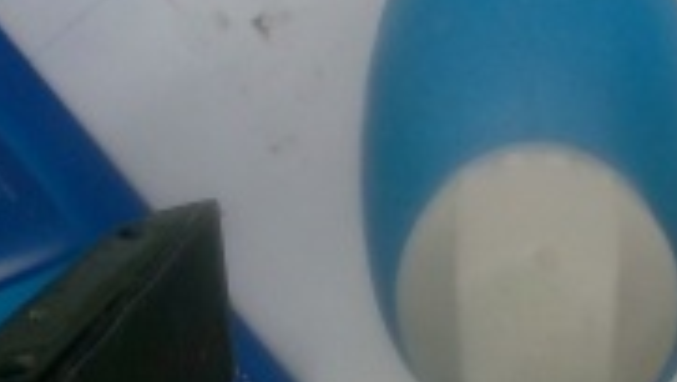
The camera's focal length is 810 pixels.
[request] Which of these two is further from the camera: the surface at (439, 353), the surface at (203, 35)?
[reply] the surface at (203, 35)
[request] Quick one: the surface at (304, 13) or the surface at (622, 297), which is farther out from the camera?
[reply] the surface at (304, 13)
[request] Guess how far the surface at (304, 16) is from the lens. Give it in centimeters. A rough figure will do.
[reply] 28 centimetres
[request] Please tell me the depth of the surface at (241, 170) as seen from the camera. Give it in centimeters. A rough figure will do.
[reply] 29 centimetres
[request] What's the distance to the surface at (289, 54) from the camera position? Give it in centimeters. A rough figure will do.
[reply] 28 centimetres
